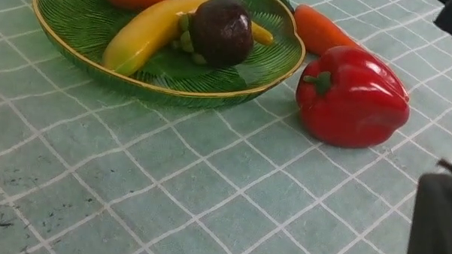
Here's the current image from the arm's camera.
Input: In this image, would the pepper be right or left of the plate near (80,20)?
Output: right
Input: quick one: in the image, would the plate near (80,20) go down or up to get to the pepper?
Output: down
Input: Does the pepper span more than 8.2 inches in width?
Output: Nope
